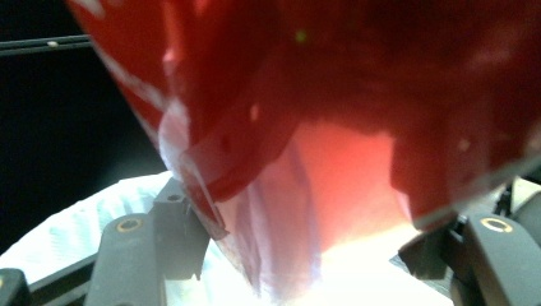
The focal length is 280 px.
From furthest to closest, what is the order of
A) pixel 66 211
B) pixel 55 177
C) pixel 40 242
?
1. pixel 55 177
2. pixel 66 211
3. pixel 40 242

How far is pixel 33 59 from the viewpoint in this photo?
908 mm

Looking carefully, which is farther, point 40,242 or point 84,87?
point 84,87

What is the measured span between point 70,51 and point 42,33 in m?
0.090

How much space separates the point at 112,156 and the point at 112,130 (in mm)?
103

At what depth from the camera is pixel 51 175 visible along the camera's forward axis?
1012 millimetres

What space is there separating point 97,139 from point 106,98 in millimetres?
161

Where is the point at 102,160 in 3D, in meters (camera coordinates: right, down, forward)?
(-0.658, 0.029, 1.085)

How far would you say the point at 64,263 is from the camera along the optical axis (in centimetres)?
26.0

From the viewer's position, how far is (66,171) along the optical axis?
1.035 m

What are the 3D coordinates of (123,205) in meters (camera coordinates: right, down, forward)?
(-0.158, 0.058, 0.297)

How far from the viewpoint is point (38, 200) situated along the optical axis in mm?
1014

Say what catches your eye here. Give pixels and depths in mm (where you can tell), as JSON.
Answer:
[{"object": "can", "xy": [357, 89]}, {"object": "white liner", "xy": [77, 217], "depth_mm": 269}]

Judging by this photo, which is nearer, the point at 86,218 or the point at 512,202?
the point at 86,218

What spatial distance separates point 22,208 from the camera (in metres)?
0.994

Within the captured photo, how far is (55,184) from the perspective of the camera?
1026 mm

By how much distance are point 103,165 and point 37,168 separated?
0.673ft

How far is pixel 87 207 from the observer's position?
0.277 metres
